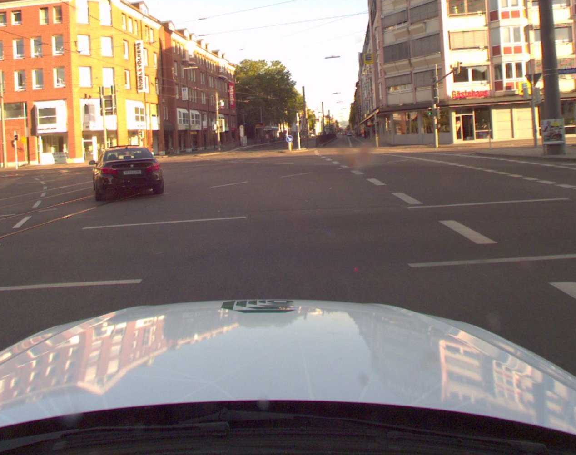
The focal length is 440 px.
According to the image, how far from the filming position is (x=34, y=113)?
137ft

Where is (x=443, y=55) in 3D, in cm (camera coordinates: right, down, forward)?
(1337, -1467, 3720)

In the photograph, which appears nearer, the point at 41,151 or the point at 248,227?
the point at 248,227

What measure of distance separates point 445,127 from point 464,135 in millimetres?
5440

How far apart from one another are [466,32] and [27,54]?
42.1 meters

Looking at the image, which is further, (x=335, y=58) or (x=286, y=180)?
(x=335, y=58)

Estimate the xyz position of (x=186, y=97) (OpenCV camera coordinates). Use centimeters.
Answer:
(-1480, -1829, 6051)

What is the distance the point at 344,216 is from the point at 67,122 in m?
42.0

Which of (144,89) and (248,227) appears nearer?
(248,227)

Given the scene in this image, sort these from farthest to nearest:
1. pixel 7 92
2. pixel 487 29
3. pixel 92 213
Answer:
pixel 7 92, pixel 487 29, pixel 92 213

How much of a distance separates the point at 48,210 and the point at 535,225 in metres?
10.5

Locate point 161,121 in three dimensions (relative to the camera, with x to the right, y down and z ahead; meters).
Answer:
(-16.33, -13.19, 54.04)

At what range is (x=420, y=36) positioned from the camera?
126ft

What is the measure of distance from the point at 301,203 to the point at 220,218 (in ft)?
6.76

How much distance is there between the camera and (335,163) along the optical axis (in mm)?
21271

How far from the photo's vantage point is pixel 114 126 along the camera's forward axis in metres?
43.7

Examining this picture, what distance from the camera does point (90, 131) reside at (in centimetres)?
4221

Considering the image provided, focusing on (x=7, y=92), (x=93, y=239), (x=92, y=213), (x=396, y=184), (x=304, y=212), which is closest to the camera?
(x=93, y=239)

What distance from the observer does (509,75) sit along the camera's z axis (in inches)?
1489

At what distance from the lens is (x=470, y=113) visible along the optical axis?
147ft

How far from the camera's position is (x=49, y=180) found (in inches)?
843

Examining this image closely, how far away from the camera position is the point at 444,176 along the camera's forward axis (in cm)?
1316

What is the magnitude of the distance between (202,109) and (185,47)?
35.8 ft
